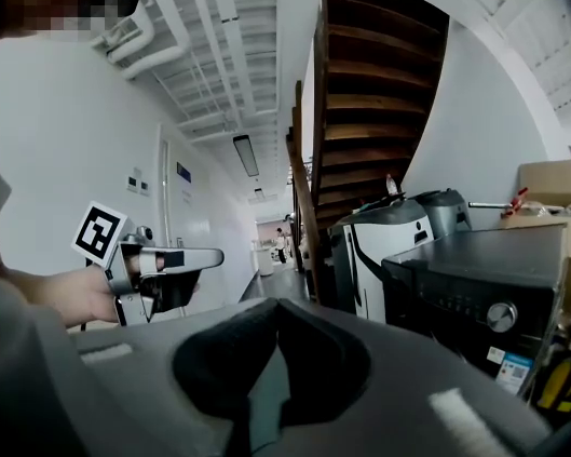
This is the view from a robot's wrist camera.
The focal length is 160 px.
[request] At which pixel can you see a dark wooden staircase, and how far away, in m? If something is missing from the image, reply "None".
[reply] [375, 84], 1.01 meters
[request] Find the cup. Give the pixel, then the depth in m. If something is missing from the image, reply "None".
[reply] None
